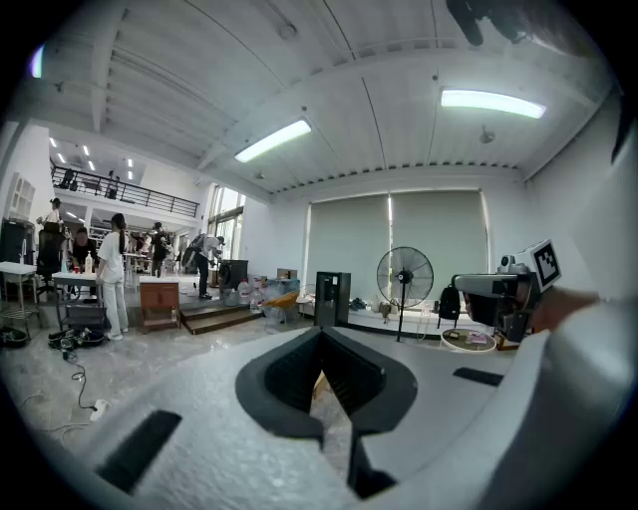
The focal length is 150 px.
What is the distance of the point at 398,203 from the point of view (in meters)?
2.575

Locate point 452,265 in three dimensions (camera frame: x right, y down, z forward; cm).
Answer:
(225.1, 19.5, 204.0)

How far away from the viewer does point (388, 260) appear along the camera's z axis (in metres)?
2.018

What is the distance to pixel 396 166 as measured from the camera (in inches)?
89.98

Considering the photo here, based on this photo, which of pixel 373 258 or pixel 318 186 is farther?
pixel 318 186

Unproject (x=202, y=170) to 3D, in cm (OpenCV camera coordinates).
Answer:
(-209.1, -151.2, 213.3)

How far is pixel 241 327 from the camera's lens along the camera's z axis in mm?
2276

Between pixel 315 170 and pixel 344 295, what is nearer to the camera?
pixel 344 295

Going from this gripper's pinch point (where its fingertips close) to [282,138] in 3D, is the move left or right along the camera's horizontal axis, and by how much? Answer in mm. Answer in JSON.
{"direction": "left", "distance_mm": 416}

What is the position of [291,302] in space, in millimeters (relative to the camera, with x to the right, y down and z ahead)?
(-422, 772, 2311)

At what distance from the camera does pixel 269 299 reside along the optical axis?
283.8 centimetres

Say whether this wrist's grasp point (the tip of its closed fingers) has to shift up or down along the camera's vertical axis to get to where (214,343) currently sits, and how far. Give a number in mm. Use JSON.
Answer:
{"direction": "down", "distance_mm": 1160}

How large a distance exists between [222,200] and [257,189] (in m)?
3.815

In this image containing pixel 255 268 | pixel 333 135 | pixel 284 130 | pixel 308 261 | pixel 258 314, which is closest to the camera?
pixel 284 130

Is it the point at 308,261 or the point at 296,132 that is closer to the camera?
the point at 296,132

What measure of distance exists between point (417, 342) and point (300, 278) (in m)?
2.501

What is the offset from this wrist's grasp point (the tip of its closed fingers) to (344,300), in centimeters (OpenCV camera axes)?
(37.3, 62.3, 200.4)

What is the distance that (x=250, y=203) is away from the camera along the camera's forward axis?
434.2cm

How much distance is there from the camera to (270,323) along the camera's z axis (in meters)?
2.622

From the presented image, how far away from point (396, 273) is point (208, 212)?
738.4cm

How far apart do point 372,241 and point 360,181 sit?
3.807ft

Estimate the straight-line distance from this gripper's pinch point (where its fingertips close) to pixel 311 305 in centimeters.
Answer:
307.9

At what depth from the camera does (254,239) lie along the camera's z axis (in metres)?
4.068

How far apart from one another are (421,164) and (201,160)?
3.758 meters

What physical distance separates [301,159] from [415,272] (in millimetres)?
2492

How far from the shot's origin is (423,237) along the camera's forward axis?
7.620 feet

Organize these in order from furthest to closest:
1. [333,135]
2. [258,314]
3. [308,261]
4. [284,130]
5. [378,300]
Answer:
[308,261] > [258,314] > [378,300] > [333,135] > [284,130]
